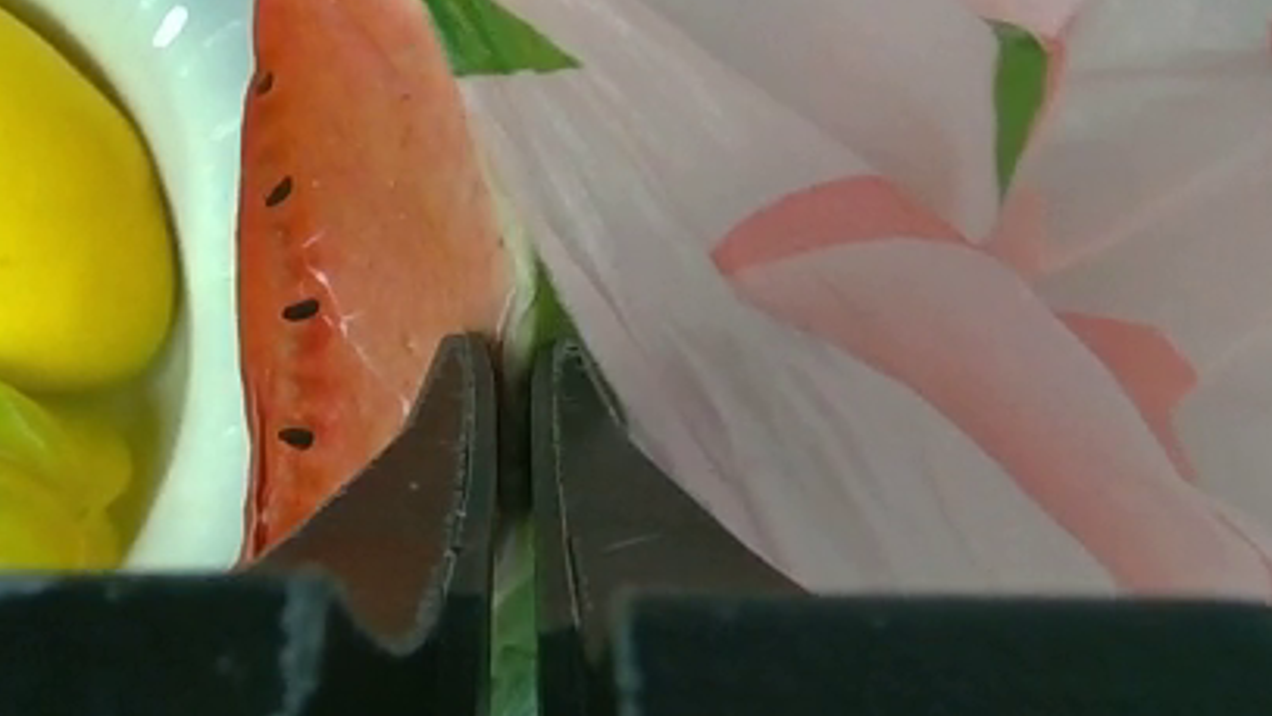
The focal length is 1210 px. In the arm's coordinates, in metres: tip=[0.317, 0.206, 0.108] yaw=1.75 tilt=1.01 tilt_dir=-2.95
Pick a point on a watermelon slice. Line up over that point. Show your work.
Watermelon slice: at (345, 251)
Spot straight below the gripper: (496, 342)
Offset right in the image ≈ -0.021 m
Offset up in the image ≈ 0.012 m
Image right, in the arm's axes = (cos(yaw), sin(yaw)) = (cos(1.75), sin(1.75)) = (-0.178, 0.984)
Image up, in the arm's axes = (-sin(yaw), cos(yaw)) = (-0.984, -0.178)
Move = offset right × image right + offset up × image up = -0.021 × (-0.178, 0.984) + 0.012 × (-0.984, -0.178) = (-0.008, -0.023) m
Goal = tip + move = (0.317, 0.206) + (-0.008, -0.023) = (0.309, 0.183) m
Distance to move = √((-0.008)² + (-0.023)²) = 0.024 m
Lined up to begin with (within 0.02 m)? 0.024 ≥ 0.02, so no
